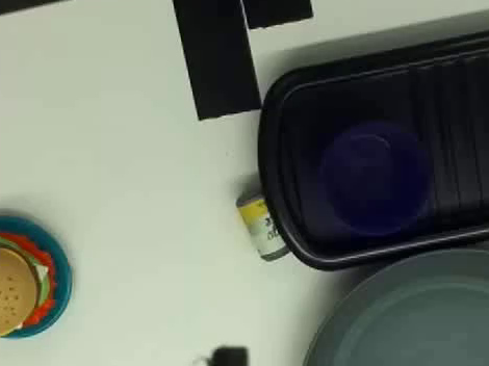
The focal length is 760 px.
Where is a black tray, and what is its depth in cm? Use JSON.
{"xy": [488, 90], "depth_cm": 58.4}
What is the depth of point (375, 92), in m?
0.58
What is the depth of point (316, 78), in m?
0.57
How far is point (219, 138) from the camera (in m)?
0.60
